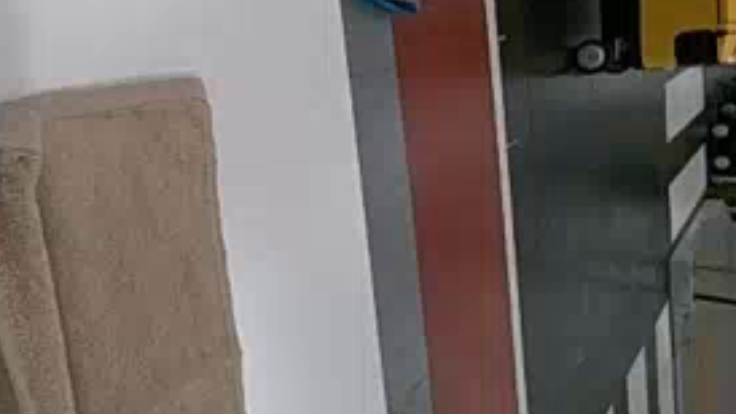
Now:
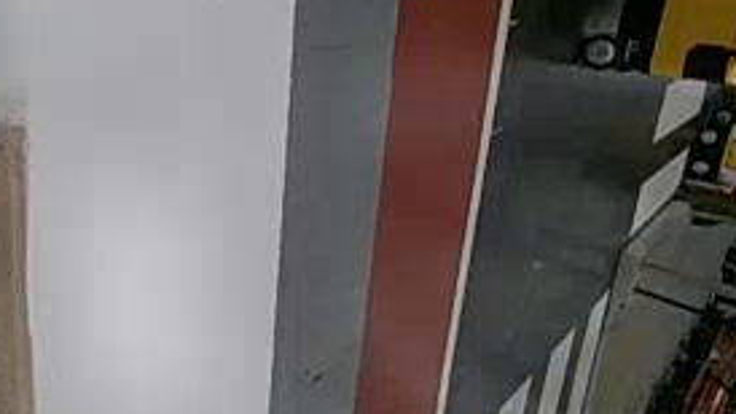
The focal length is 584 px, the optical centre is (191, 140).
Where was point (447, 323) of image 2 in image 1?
[510, 351]
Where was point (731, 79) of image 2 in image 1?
[725, 58]
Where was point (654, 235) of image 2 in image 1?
[696, 237]
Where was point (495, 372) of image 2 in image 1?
[573, 410]
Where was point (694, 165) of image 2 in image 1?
[715, 161]
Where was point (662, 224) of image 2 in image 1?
[701, 225]
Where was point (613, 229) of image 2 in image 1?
[653, 236]
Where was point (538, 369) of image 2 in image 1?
[617, 399]
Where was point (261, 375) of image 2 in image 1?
[365, 293]
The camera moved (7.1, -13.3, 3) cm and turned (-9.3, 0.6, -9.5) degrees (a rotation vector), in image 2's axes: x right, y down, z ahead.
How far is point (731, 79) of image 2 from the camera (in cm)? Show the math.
Same point in image 1: (725, 58)
Lens distortion: too large to triangulate
Depth: about 289.2 cm
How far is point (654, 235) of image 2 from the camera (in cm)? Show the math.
Same point in image 1: (696, 237)
Lens distortion: too large to triangulate
Depth: about 581.1 cm
